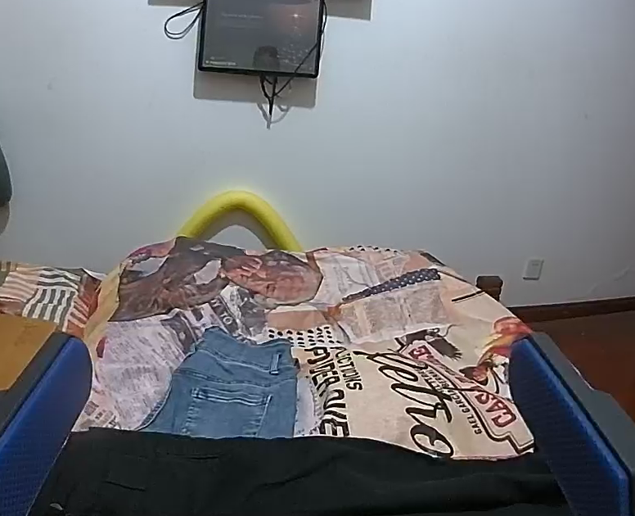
I want to know how far the surface at x=314, y=275 is from the camera. Give it in feet. Answer in a sentence. -> The surface at x=314, y=275 lies at roughly 3.4 feet from the camera.
The surface at x=305, y=258 is how far from the camera? Give it in feet. Answer in a sentence. -> The surface at x=305, y=258 sits 3.5 feet from the camera.
does the surface at x=89, y=230 sit further than 10 feet away from the lens
(yes/no) -> no
Which is farther away in this picture, the surface at x=318, y=29 or the surface at x=510, y=176? Answer in a sentence. -> As for the surface at x=318, y=29 and the surface at x=510, y=176, the farther away is the surface at x=510, y=176.
What's the depth of the surface at x=473, y=199 in this frame? Give it in feet. Answer in a sentence. -> The surface at x=473, y=199 has a depth from the camera of 6.2 feet.
Check whether the distance from the camera to the surface at x=619, y=140 is below 4 feet. (yes/no) -> no
How distant is the surface at x=318, y=29 from the surface at x=510, y=176? Give it in feet. Answer in a sentence. -> The Euclidean distance from the surface at x=510, y=176 to the surface at x=318, y=29 measures 3.1 feet.
